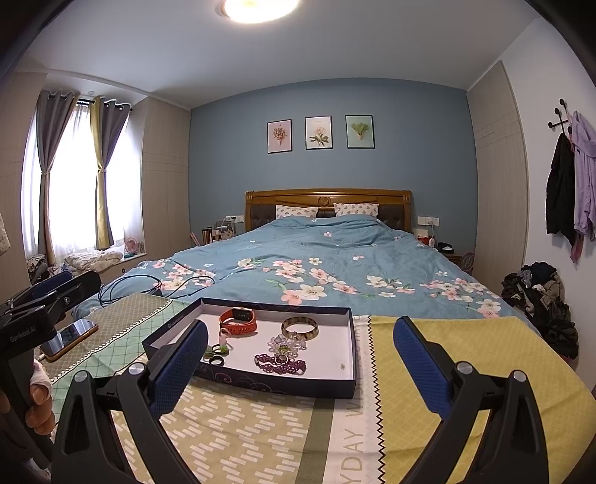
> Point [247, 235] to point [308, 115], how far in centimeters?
Roughly 154 cm in a straight line.
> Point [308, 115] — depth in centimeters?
Point [308, 115] sits about 220 cm away.
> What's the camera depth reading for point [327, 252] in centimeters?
Somewhere near 126 cm.
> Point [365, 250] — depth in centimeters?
Around 136 cm.
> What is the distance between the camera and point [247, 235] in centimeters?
Depth: 187 cm.
